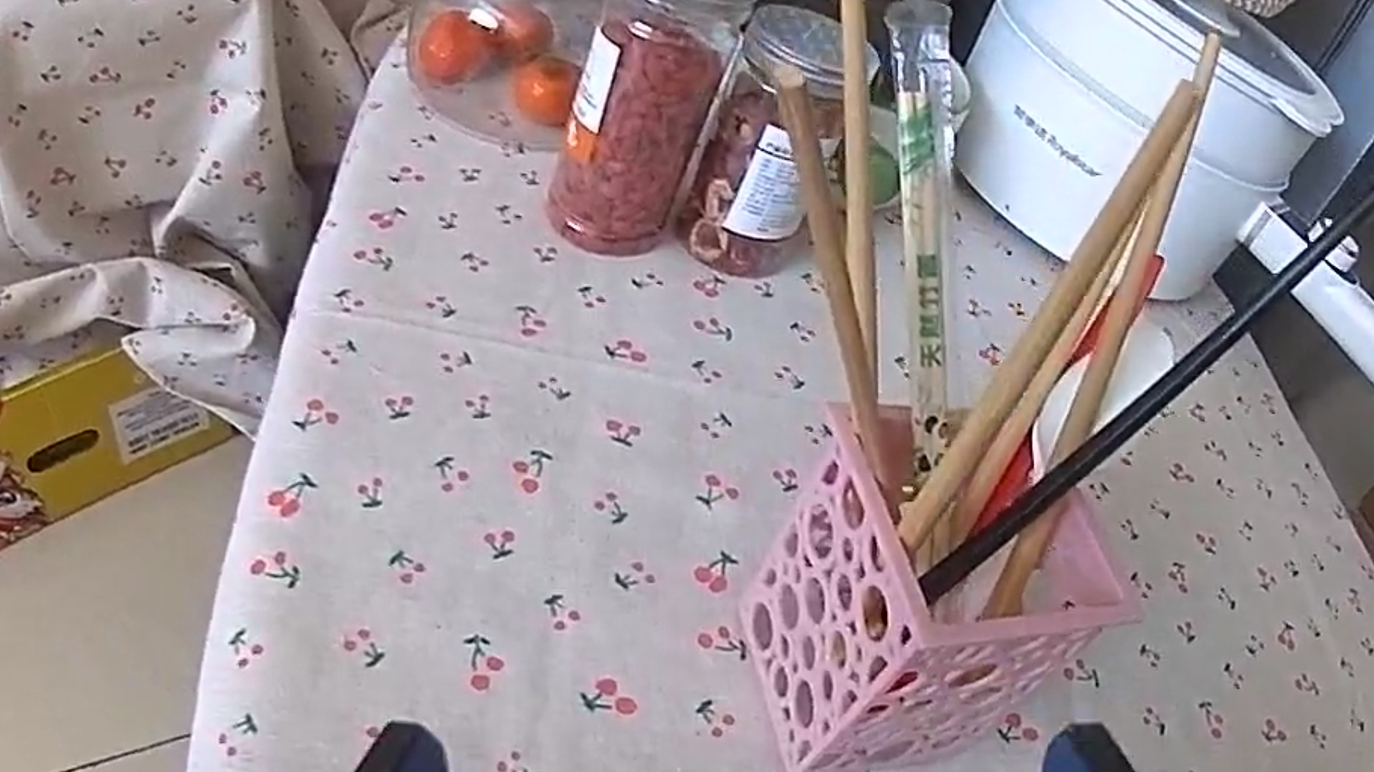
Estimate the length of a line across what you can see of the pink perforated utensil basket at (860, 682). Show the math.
True span ~ 9.8 cm
Opposite edges: (755, 571), (1049, 678)
Apparent span = sqrt((1049 - 755)**2 + (678 - 571)**2) = 313 px
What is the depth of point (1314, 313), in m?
0.48
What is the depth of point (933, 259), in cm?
23.8
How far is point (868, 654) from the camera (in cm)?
24.1
